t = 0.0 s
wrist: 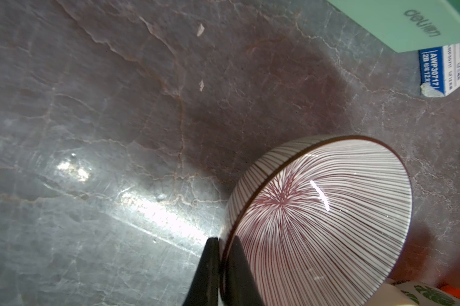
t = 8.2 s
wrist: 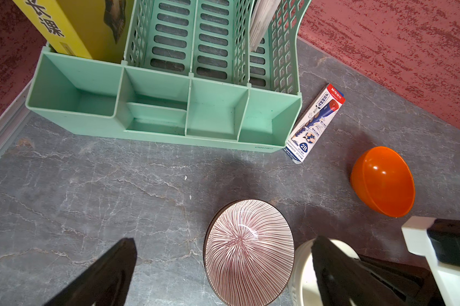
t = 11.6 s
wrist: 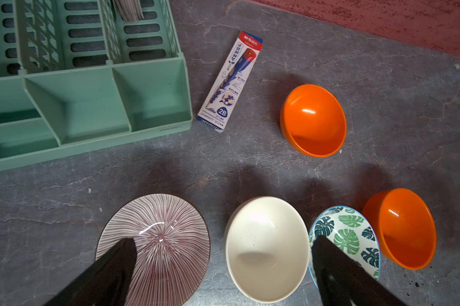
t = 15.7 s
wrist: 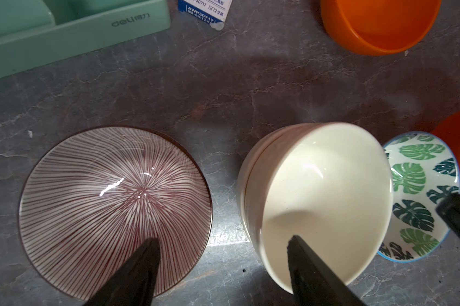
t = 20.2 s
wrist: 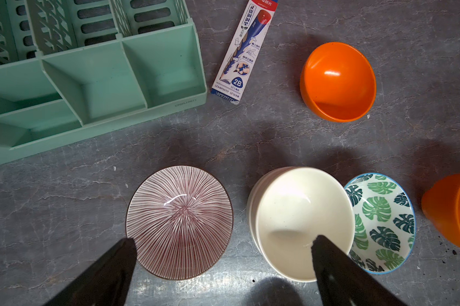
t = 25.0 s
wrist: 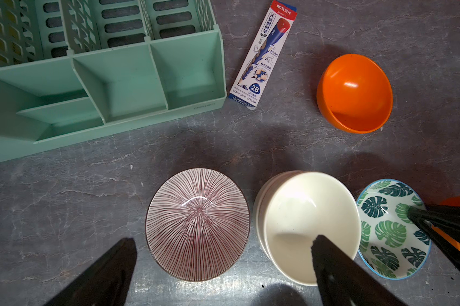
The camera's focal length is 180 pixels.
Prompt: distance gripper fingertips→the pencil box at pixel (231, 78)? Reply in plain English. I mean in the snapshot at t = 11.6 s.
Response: The pencil box at pixel (231, 78) is 269 mm away.

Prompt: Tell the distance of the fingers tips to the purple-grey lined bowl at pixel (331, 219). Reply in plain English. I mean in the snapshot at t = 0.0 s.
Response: roughly 86 mm

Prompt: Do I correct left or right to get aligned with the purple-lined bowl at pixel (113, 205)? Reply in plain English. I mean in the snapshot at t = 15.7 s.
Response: Left.

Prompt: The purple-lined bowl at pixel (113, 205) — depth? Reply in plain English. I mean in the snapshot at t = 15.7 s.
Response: The depth is 155 mm.

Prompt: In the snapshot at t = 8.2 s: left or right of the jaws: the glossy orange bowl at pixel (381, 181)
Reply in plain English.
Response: The glossy orange bowl at pixel (381, 181)? right.

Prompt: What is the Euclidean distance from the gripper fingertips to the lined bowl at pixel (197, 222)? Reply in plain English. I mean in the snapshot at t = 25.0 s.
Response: 159 mm away.

